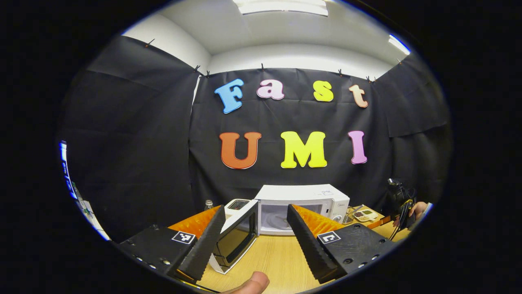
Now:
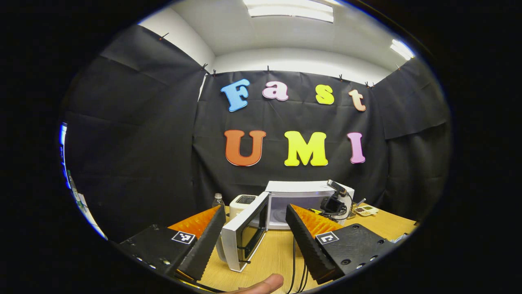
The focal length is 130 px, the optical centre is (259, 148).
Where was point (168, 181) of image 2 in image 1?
[167, 186]
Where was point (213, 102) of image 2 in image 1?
[208, 104]
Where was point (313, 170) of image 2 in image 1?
[312, 172]
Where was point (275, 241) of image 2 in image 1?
[265, 246]
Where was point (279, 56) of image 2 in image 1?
[276, 52]
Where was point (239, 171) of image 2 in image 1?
[235, 174]
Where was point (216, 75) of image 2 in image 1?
[210, 76]
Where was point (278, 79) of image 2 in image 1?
[273, 77]
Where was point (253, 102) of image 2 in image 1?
[248, 103]
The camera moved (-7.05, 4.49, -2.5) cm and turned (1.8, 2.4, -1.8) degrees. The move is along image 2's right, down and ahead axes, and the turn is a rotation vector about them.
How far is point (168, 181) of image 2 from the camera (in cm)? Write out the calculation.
In image 1: (167, 186)
Lens distortion: too large to triangulate
Depth by eye ≈ 67.9 cm
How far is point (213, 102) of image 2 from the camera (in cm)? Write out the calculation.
In image 1: (208, 104)
Lens distortion: too large to triangulate
Depth by eye ≈ 100.3 cm
